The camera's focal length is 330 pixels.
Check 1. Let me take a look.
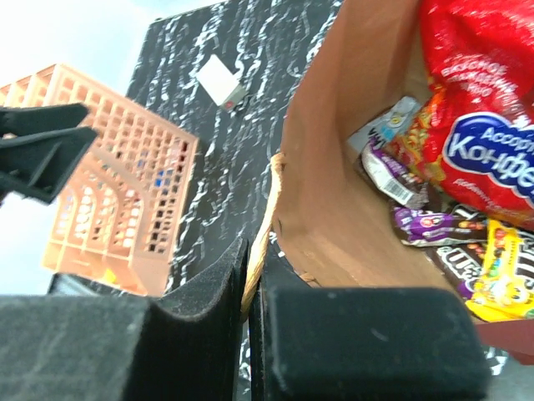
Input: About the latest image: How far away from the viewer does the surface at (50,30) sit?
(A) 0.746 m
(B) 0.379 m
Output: A
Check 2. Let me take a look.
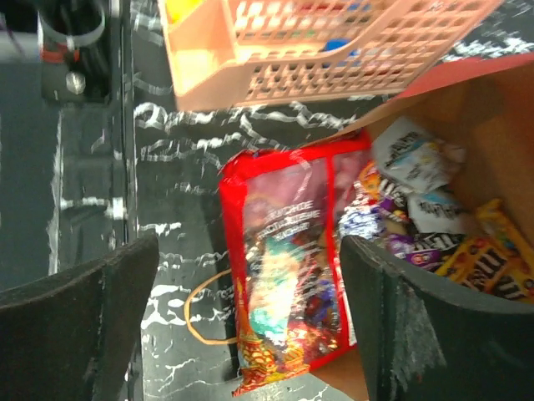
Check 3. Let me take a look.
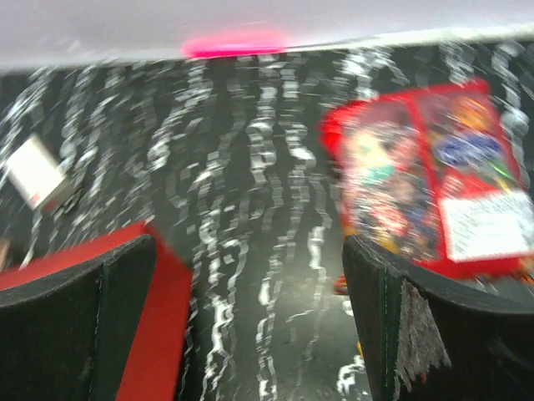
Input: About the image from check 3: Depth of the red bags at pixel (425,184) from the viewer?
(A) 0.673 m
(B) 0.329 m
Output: B
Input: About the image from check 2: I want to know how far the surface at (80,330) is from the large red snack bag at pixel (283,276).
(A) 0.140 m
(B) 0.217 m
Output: B
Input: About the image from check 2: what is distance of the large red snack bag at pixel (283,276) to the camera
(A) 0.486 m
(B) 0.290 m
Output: B
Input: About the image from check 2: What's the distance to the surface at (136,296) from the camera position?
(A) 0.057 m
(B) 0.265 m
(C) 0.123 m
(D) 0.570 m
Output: C
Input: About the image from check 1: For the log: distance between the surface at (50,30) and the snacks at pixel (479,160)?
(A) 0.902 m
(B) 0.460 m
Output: A
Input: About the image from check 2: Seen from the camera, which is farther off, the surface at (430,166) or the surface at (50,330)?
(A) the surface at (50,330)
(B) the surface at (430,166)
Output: B
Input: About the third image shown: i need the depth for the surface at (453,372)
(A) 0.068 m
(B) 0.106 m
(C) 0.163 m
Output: A
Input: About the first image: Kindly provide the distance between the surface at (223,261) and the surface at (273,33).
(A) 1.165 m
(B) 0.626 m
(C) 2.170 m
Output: B
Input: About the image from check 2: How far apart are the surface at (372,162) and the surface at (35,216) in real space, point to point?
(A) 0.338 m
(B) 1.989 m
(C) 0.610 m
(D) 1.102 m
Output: A
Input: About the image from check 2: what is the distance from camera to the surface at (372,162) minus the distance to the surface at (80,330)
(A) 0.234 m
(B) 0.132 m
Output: A
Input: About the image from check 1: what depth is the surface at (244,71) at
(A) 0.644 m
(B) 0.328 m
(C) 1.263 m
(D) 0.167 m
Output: A
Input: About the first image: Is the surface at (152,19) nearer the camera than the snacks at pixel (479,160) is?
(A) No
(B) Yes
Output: A
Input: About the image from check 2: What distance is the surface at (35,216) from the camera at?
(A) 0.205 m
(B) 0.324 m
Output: B
